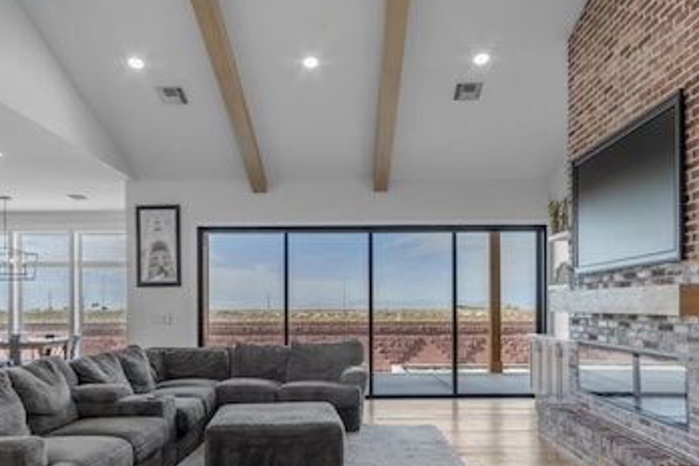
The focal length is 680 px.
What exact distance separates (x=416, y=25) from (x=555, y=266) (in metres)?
3.75

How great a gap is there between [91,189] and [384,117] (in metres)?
4.20

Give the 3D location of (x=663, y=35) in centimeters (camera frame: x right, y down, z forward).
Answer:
(201, -125, 457)

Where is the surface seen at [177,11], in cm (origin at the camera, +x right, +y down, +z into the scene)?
(-145, -185, 598)

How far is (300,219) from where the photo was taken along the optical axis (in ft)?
28.8

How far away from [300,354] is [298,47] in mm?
2975

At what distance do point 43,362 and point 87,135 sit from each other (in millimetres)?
3073

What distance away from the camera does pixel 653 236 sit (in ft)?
14.6

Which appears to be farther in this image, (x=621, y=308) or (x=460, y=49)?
(x=460, y=49)

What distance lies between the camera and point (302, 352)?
274 inches

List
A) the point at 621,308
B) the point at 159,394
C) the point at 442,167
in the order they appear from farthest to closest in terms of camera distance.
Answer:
the point at 442,167 > the point at 159,394 > the point at 621,308

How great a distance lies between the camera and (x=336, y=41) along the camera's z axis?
20.9ft

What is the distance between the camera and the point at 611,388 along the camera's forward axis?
5.14m

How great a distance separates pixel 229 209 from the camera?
8704mm

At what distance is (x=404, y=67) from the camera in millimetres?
6769

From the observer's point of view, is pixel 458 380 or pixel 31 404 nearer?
pixel 31 404

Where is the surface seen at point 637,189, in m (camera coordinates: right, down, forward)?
(1.96, -0.28, 4.74)

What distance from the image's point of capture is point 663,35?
4.57m

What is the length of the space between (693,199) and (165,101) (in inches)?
201

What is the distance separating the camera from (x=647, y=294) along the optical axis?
4.29 meters

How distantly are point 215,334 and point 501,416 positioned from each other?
3761 mm

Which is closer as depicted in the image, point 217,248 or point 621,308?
point 621,308

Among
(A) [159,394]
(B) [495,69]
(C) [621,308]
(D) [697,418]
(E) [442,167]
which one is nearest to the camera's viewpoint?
(D) [697,418]
